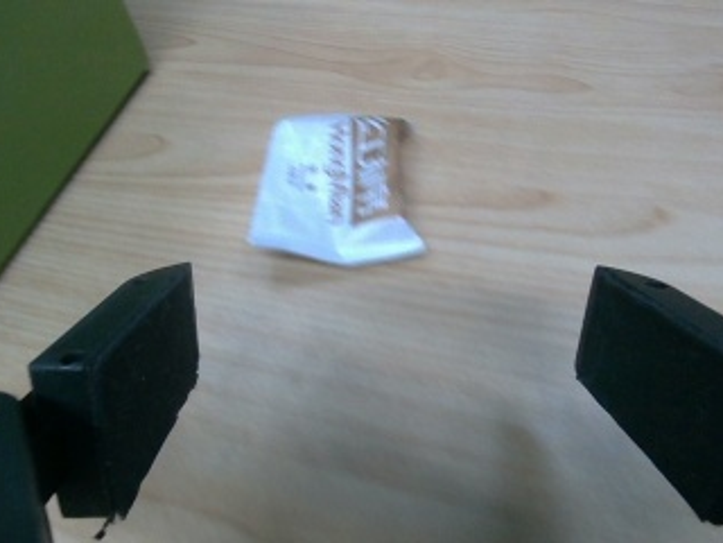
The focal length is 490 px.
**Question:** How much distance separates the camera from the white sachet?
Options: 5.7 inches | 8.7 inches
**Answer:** 5.7 inches

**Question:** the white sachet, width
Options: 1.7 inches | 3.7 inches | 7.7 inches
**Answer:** 1.7 inches

